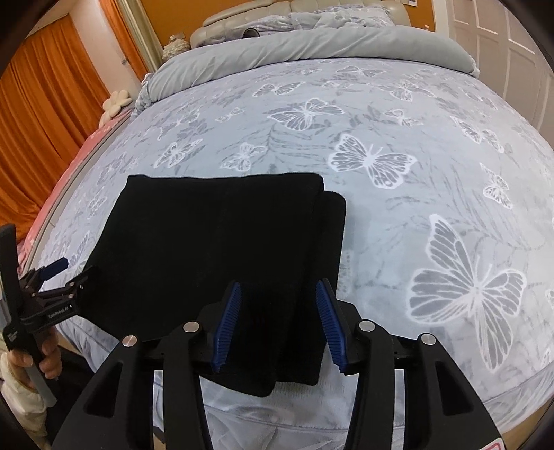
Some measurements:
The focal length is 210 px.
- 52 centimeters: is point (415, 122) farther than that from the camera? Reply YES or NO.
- NO
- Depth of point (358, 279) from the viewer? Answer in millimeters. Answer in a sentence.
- Relative to the camera, point (358, 279) sits at a depth of 169 millimeters.
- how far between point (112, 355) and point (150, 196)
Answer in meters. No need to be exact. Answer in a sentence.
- Measured in 3D, the distance from point (112, 355) to point (150, 196) is 0.21 meters.
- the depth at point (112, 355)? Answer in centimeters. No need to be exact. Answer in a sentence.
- The depth of point (112, 355) is 5 centimeters.
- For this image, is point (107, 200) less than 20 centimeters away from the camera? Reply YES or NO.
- NO
